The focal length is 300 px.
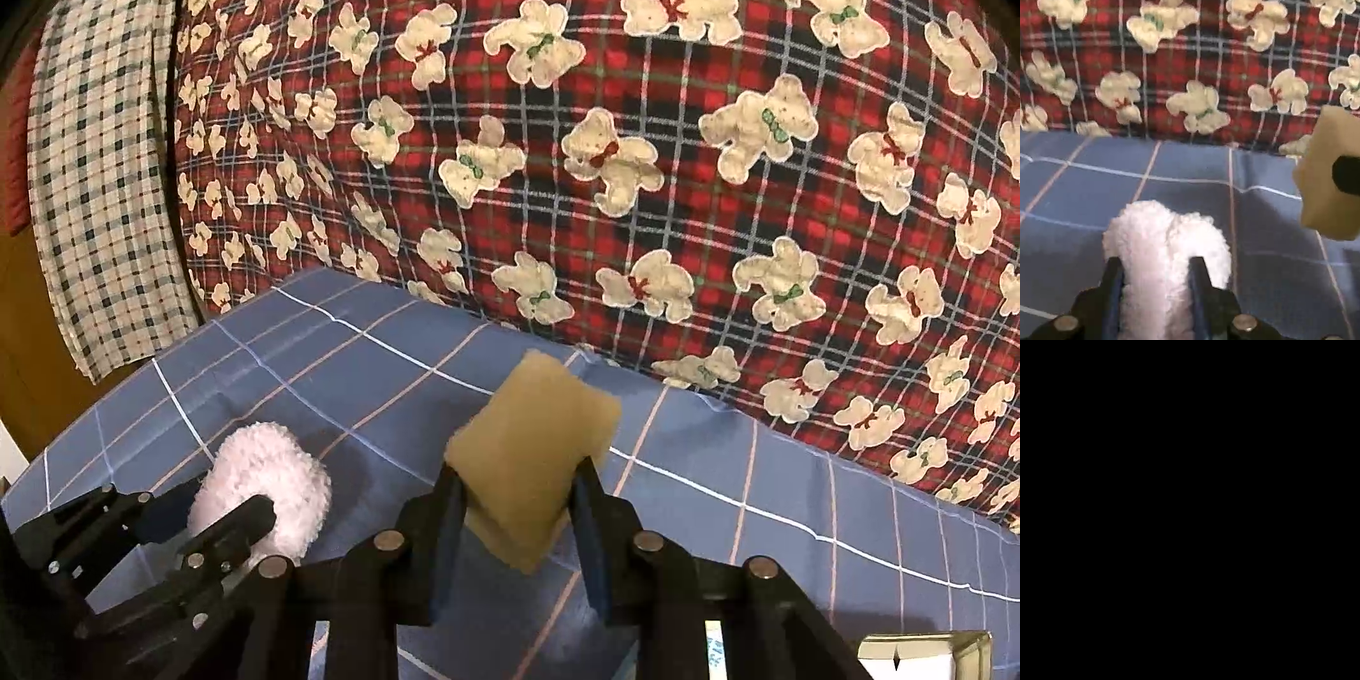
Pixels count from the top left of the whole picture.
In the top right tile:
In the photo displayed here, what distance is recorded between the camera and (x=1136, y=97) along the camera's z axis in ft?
1.143

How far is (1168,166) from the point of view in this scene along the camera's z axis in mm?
328

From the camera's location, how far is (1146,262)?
0.106 m

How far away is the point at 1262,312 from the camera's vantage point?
0.175 metres

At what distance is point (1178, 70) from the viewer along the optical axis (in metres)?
0.325

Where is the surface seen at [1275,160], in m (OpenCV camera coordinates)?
(0.109, -0.013, 0.369)

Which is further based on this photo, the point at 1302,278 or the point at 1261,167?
the point at 1261,167

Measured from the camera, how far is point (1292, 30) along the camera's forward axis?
293 mm

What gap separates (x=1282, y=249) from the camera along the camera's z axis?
9.13 inches

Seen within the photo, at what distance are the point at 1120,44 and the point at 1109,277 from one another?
11.02 inches

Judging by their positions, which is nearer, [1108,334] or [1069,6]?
[1108,334]

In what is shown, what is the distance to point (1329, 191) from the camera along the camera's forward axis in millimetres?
155

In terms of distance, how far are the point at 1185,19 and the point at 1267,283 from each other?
265mm

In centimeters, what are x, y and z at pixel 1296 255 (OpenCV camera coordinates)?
(8.9, 6.9, 22.8)

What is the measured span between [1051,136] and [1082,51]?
0.406ft

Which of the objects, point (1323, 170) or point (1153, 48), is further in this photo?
point (1153, 48)

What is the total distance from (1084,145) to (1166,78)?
12.9 cm
